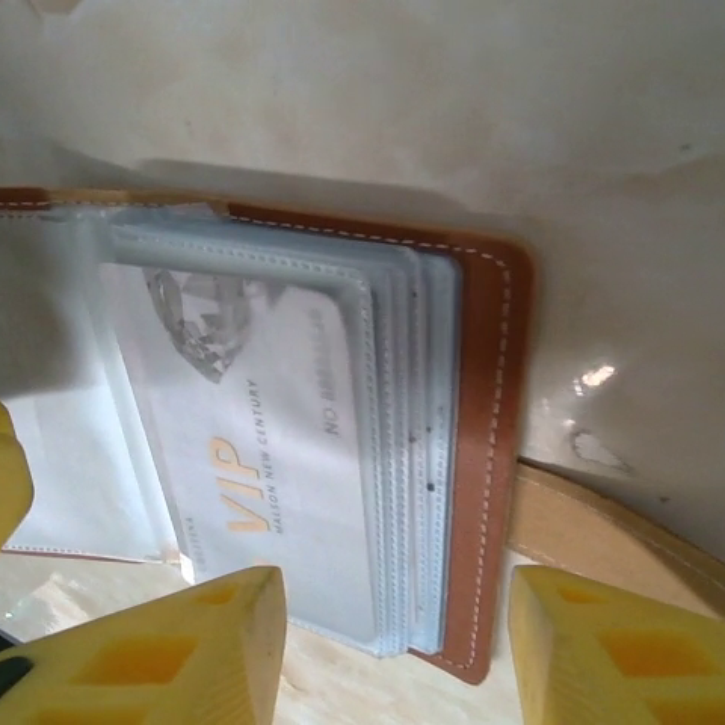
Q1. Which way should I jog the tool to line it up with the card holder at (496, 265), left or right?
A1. I'm going with right.

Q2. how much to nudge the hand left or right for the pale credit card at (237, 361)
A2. Around 2.9 centimeters to the left.

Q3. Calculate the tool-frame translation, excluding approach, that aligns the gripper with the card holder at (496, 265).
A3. Move the gripper 1.5 centimeters to the right and 4.7 centimeters up.

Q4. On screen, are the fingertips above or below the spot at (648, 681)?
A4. The fingertips appear above the spot at (648, 681) in the picture.

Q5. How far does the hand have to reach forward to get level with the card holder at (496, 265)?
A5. Close to 2.1 centimeters.

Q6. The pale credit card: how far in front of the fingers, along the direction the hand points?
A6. Approximately 3.1 centimeters.

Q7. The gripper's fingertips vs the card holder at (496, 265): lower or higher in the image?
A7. In the image, the gripper's fingertips appear lower than the card holder at (496, 265).

